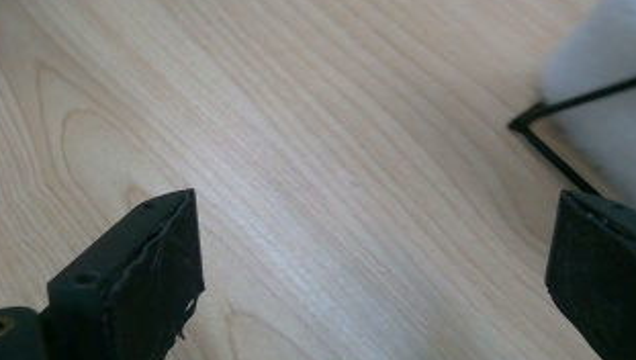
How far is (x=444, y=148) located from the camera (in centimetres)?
16.6

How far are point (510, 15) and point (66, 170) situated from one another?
0.197 m

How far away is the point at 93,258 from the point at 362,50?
14.8 centimetres

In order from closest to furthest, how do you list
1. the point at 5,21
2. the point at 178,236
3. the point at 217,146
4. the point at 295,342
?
the point at 178,236 < the point at 295,342 < the point at 217,146 < the point at 5,21

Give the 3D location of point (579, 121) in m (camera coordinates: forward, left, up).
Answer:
(0.151, -0.092, 0.020)

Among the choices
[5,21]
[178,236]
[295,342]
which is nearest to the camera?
[178,236]

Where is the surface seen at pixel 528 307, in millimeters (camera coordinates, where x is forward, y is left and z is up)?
(137, -67, -40)

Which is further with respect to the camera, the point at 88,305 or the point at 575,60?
the point at 575,60

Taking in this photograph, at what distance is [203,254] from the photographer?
14.4 cm

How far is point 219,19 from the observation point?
196 mm

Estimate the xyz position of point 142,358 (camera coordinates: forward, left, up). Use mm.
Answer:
(72, 28, -29)

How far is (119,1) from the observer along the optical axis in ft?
0.655

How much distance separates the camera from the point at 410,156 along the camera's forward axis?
0.164 m

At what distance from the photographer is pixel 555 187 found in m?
0.159

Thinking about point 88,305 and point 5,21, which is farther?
point 5,21

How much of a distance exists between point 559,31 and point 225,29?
0.493 ft

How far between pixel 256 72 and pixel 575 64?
11.8 cm

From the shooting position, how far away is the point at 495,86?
181 millimetres

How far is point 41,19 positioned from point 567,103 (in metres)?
0.212

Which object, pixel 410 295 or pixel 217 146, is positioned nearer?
pixel 410 295

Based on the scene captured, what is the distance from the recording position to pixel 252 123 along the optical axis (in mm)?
170

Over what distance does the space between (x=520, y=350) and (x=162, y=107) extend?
0.150 metres

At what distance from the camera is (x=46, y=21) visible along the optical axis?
192 millimetres
